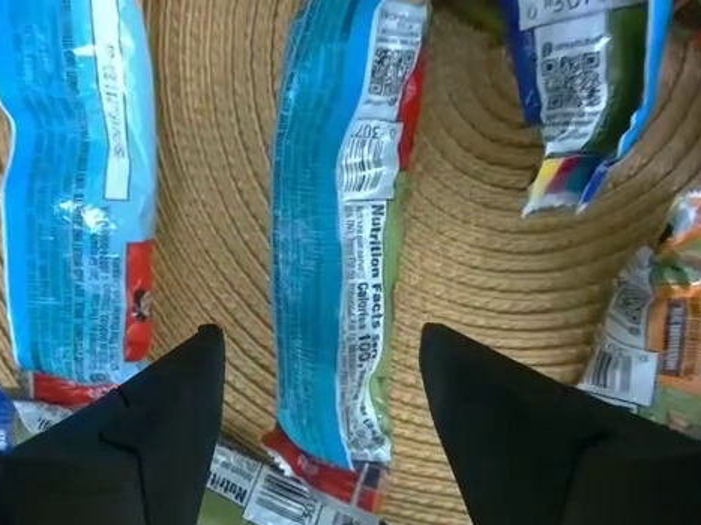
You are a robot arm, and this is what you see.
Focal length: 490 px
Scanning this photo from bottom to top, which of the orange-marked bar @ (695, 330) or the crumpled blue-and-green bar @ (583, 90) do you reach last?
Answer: the crumpled blue-and-green bar
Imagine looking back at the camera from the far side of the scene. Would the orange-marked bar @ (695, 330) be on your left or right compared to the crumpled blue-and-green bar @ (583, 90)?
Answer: left
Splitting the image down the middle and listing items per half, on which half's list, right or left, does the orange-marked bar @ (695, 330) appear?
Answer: right
